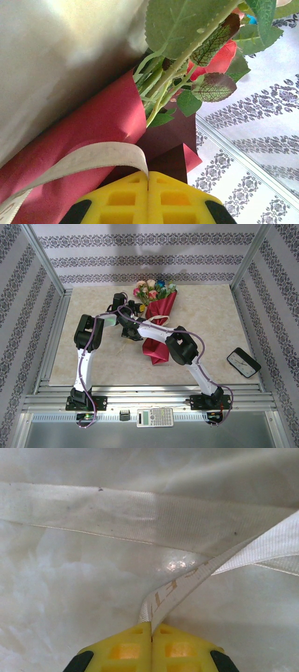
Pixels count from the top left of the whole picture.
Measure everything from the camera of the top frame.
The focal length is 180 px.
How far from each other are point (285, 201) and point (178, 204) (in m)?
0.87

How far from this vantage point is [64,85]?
100mm

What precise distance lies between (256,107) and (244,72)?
0.896ft

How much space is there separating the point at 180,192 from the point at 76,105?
0.304 ft

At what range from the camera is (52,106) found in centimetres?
10.5

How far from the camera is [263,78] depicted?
33.9 centimetres

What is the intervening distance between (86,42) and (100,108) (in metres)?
0.03

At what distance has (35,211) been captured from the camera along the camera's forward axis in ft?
0.30

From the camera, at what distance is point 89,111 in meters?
0.10

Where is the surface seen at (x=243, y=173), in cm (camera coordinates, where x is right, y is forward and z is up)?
(38.2, 71.5, -23.3)

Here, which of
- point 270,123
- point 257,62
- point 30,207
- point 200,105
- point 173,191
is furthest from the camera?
point 270,123

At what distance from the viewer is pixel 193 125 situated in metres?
0.29

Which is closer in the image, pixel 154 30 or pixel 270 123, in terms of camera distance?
pixel 154 30

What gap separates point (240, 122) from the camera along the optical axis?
21.16 inches

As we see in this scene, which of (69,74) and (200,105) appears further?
(200,105)

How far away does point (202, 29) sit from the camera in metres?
0.09

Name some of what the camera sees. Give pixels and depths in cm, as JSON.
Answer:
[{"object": "red paper", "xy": [93, 119], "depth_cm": 9.4}, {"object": "ribbon", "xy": [89, 159], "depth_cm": 8.5}, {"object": "green stems", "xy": [168, 79], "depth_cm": 9.8}]

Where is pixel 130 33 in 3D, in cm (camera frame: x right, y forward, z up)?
(-1.1, 11.9, 5.2)
